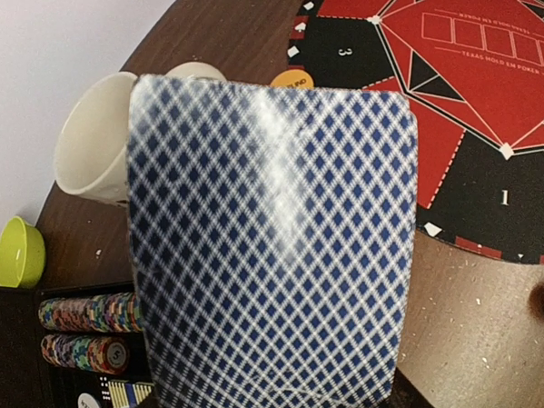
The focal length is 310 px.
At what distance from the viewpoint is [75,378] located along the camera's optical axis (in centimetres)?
28.8

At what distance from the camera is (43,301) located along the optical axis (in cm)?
29.9

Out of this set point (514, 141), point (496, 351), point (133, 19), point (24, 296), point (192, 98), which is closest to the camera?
point (192, 98)

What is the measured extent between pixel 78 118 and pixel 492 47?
40.9 cm

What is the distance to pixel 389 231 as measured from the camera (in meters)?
0.058

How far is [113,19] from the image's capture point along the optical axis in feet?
1.218

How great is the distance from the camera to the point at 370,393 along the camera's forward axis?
0.060 m

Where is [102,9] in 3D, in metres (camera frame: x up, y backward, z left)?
(0.291, -0.348, 0.257)

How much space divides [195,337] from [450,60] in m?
0.333

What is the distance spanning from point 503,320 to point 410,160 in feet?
0.751

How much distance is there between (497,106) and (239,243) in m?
0.300

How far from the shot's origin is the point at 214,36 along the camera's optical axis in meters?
0.366

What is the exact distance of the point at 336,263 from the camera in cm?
5.8

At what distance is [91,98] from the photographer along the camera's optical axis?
20.0 centimetres

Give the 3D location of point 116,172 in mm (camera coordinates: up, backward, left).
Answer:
(19, -167, 93)

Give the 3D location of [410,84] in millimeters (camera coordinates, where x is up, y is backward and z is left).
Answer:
(117, -262, -135)

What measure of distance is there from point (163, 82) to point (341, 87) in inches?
10.44

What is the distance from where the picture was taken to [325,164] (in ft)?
0.185

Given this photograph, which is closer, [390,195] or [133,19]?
[390,195]

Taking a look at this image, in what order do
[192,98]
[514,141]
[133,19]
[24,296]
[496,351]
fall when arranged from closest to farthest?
[192,98] < [496,351] < [514,141] < [24,296] < [133,19]

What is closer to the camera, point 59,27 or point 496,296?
point 496,296

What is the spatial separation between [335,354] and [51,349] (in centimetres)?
36.1

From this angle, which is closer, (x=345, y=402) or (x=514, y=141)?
(x=345, y=402)
